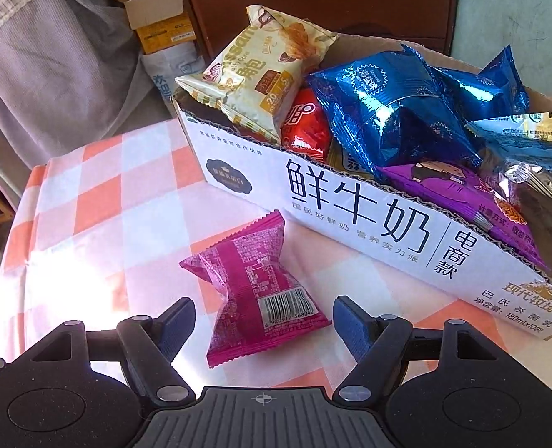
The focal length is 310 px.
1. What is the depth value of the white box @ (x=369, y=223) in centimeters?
16.3
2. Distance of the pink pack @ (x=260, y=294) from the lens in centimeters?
16.1
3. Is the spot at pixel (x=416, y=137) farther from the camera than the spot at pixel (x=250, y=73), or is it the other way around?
spot at pixel (x=250, y=73)
